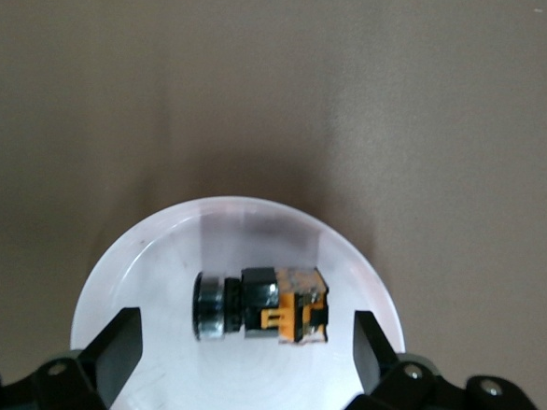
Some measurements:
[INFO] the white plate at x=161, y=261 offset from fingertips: 54mm left, 12mm up, 46mm forward.
